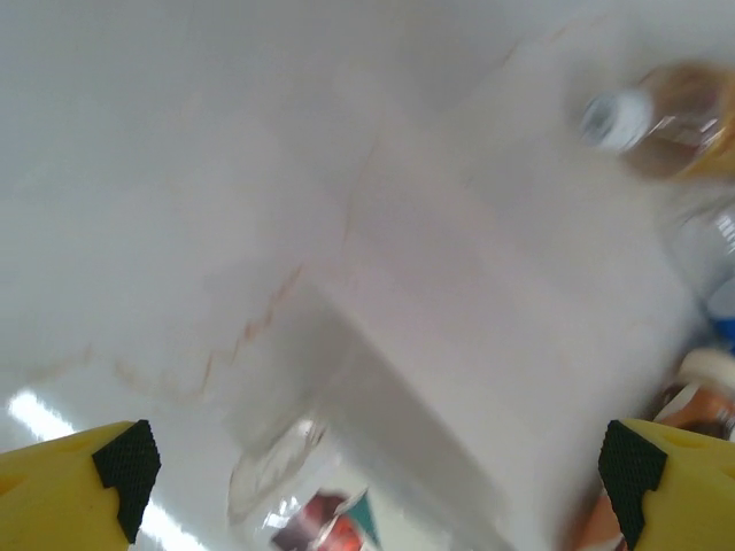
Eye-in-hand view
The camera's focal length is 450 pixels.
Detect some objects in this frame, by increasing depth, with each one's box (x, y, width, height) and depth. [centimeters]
clear plastic package: [229, 416, 250, 135]; 22.6 cm
amber bottle with white cap: [581, 62, 154, 117]; 23.5 cm
orange bottle: [573, 349, 162, 202]; 25.9 cm
clear plastic bottle: [663, 189, 72, 161]; 26.0 cm

